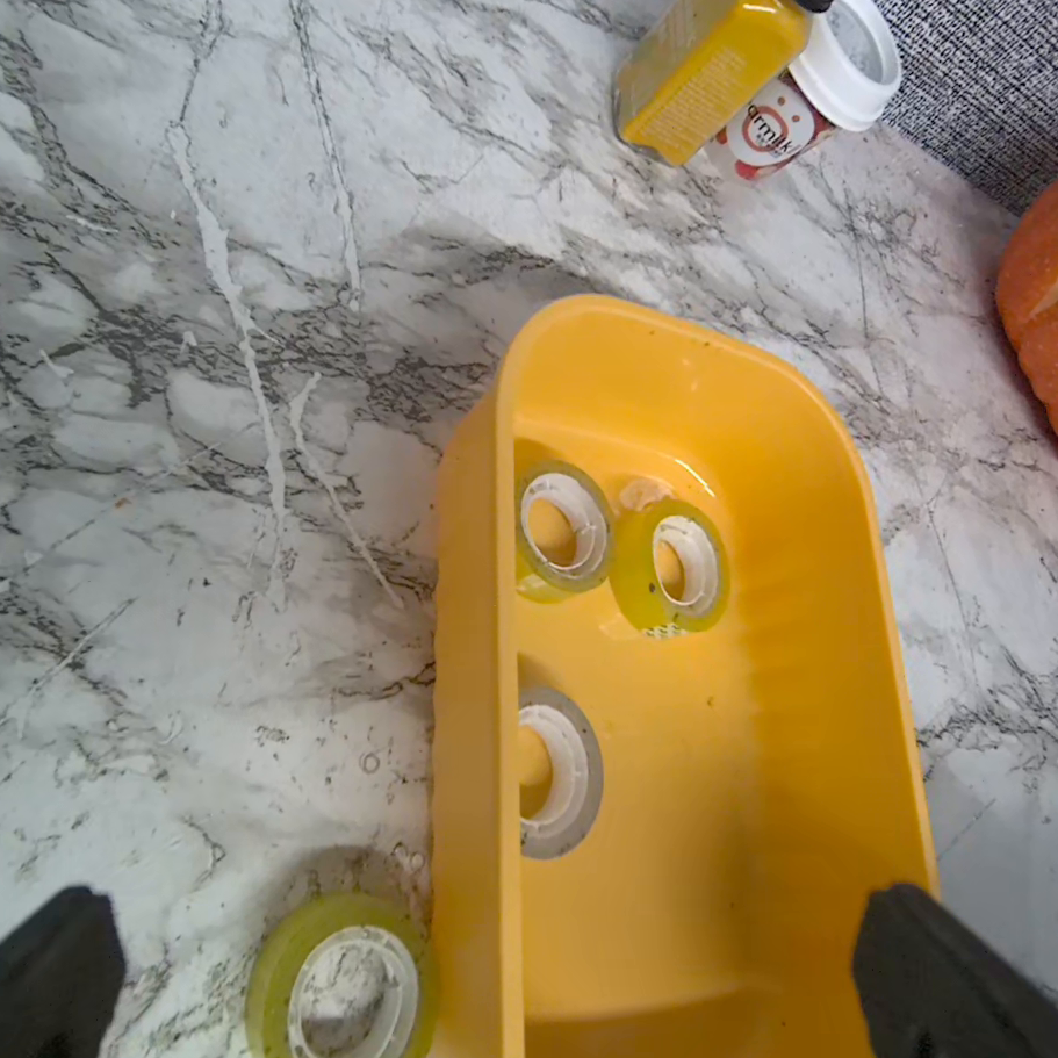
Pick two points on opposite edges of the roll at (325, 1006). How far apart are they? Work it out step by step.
True span ≈ 4.8 cm
Edge pixels: (249, 989), (432, 1031)
Span in the image = √((432 - 249)² + (1031 - 989)²) = 188 px
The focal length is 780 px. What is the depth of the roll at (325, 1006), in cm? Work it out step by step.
Distance from the camera = focal length · true span / span in the image = 780 · 4.8 / 188 = 19.9 cm
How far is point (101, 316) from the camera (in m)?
0.23
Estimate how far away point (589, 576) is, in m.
0.27
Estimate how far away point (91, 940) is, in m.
0.09
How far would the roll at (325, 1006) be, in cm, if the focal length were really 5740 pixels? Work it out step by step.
Distance from the camera = focal length · true span / span in the image = 5740 · 4.8 / 188 = 146.6 cm
